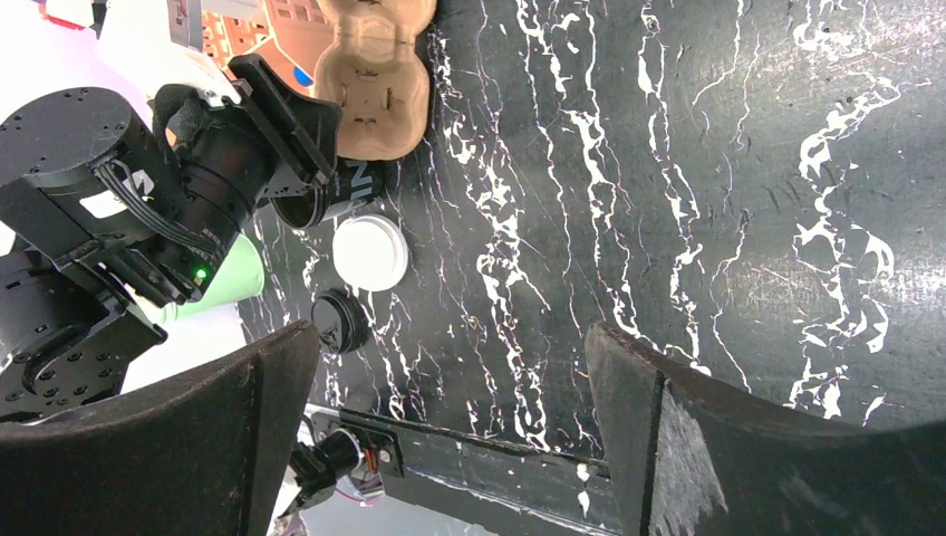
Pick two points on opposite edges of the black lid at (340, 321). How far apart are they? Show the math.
Actual size ≈ 8.5 cm
Endpoints: (325, 292), (354, 349)
Size in the image = √((354 − 325)² + (349 − 292)²) = 64 px
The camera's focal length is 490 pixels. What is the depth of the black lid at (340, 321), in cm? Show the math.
Distance = focal length × actual size / size in the image = 490 × 8.5 / 64 = 65.1 cm
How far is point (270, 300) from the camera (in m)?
0.779
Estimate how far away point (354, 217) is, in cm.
59.6
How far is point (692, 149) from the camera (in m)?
0.353
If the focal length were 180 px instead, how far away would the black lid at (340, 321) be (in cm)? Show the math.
Distance = focal length × actual size / size in the image = 180 × 8.5 / 64 = 23.9 cm
